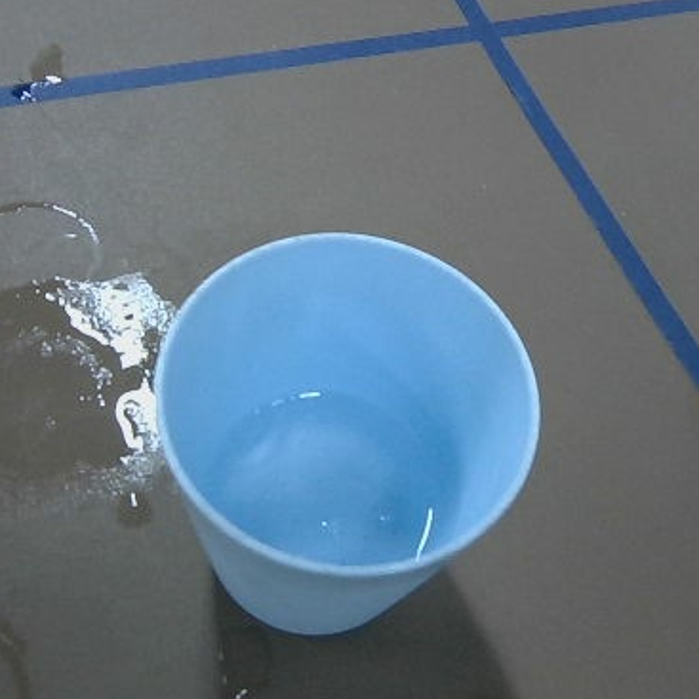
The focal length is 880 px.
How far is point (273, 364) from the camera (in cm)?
22.4
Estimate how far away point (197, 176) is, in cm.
30.9
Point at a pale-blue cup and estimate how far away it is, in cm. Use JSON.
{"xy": [347, 395], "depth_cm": 23.8}
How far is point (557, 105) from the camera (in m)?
0.360
